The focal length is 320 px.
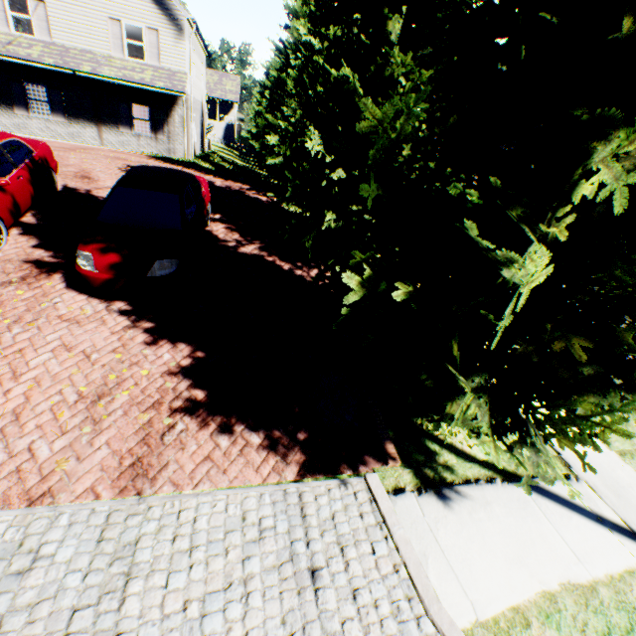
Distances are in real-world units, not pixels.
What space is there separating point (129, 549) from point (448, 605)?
128 inches

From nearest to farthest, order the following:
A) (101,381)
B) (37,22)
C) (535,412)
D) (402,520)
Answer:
(535,412) < (402,520) < (101,381) < (37,22)

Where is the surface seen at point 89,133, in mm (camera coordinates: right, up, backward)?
(-13122, 10606, -18297)

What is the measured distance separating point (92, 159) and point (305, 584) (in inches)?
640

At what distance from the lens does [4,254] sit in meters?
6.52

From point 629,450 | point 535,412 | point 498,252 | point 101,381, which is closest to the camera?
point 498,252

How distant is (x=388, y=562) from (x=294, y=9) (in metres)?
25.7

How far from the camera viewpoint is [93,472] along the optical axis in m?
3.78

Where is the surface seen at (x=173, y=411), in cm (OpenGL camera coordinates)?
(-209, -136, -459)

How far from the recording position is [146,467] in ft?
12.9

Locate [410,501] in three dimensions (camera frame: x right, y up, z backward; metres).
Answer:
(1.20, -2.36, -4.10)

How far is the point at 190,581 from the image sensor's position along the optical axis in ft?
10.0

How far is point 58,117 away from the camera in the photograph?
17.6 m

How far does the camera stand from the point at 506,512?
4172mm

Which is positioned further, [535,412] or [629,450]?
[629,450]

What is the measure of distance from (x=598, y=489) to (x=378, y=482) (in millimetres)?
3445

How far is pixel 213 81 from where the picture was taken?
56.3m

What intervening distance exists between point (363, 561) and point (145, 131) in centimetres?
2718

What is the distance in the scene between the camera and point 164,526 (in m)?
3.45

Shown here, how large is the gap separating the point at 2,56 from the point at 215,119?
164 ft

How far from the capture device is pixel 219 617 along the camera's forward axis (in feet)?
9.37

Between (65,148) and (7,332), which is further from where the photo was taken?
(65,148)

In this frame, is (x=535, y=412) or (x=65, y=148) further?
(x=65, y=148)
